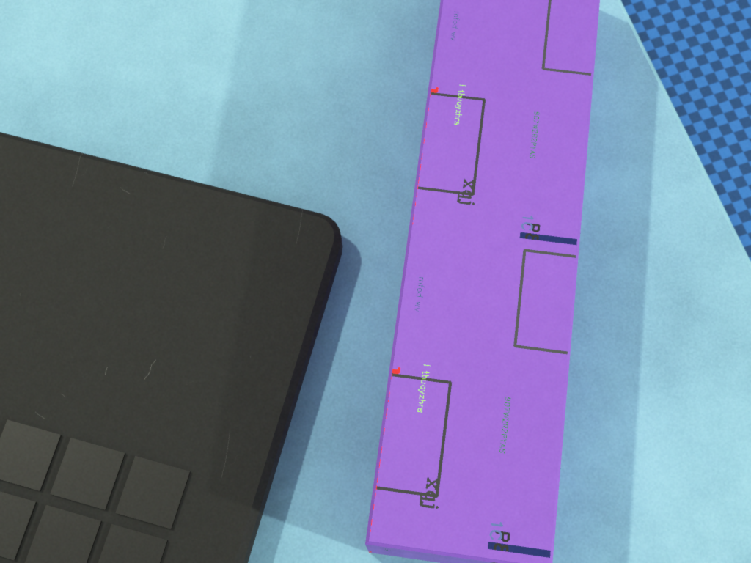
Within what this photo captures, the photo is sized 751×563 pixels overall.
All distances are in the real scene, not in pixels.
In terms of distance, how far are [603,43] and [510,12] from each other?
5.5 centimetres

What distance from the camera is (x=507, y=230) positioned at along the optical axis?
0.887ft

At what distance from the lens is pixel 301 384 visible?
0.296 m

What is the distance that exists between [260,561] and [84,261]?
0.331 ft

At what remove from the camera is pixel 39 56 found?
33.5 centimetres

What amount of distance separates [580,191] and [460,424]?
2.80 inches

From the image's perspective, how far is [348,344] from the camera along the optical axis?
303 millimetres

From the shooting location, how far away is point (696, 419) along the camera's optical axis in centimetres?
29.5

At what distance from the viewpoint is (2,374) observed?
290 mm

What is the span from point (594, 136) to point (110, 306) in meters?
0.158

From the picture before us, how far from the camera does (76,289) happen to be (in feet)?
0.976

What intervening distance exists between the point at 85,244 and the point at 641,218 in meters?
0.168

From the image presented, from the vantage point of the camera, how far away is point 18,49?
0.336 meters

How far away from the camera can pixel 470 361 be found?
26.0 cm

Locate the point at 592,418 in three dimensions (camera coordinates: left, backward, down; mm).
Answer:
(-63, -295, 40)

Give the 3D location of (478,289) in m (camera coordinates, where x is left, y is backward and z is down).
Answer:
(-0.027, -0.266, 0.002)

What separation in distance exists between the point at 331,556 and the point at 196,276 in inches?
3.50

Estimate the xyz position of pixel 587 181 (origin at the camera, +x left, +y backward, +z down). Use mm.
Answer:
(-66, -318, -31)
